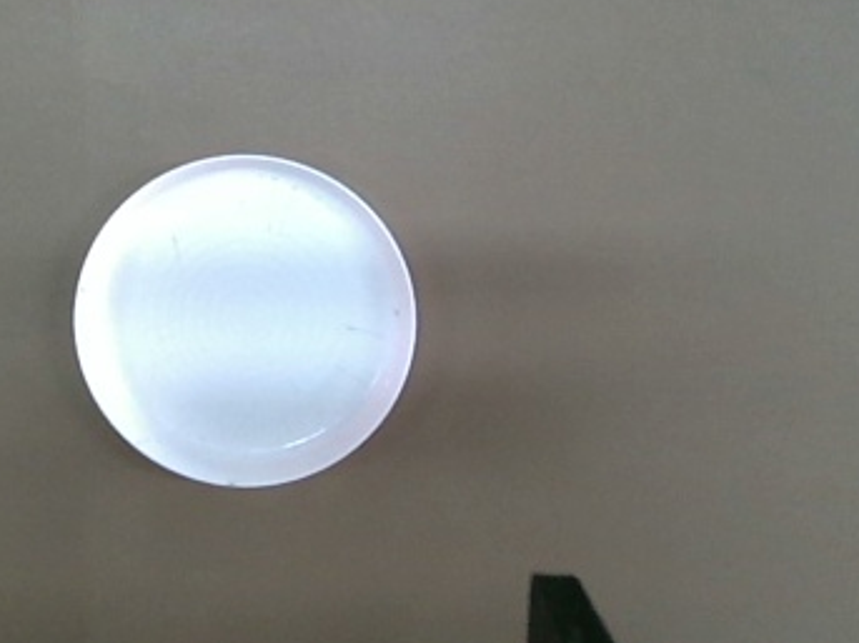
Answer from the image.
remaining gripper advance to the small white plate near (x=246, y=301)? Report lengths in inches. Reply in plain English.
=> The forward offset of the small white plate near (x=246, y=301) from the gripper's fingertips along the tool axis is 14.9 in.
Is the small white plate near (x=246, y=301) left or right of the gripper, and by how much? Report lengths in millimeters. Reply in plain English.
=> With respect to the gripper tips, the lateral displacement of the small white plate near (x=246, y=301) is 25 mm to the left.
